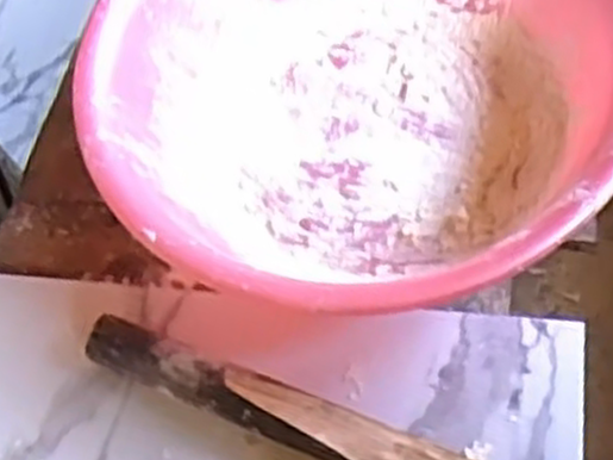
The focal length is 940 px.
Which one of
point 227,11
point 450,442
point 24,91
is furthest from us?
point 24,91

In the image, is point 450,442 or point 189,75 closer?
point 450,442

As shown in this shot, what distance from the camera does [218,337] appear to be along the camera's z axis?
0.694 metres

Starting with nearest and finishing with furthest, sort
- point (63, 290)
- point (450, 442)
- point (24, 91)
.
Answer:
point (450, 442), point (63, 290), point (24, 91)

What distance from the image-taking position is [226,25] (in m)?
0.807

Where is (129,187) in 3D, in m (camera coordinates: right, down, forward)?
(-0.118, -0.029, 0.644)

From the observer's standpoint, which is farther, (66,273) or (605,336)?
(605,336)

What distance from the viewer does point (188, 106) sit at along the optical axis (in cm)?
77.1

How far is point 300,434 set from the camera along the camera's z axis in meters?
0.617

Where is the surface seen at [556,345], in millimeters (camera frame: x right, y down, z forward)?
(173, 80, 649)

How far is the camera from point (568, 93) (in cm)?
72.5

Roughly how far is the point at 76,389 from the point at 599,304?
1.125 metres

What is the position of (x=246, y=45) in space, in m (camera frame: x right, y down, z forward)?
(-0.051, -0.158, 0.810)

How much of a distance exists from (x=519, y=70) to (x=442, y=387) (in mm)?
288

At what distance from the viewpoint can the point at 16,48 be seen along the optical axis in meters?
1.973

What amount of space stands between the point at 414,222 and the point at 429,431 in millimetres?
164

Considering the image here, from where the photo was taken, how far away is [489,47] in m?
0.799

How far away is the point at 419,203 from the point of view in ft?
2.393

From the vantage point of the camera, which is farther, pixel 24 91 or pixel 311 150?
pixel 24 91

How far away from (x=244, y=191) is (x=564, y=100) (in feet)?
0.870

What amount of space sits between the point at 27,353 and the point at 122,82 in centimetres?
20.6

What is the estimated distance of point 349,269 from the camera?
71.2cm

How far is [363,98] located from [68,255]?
26.8cm
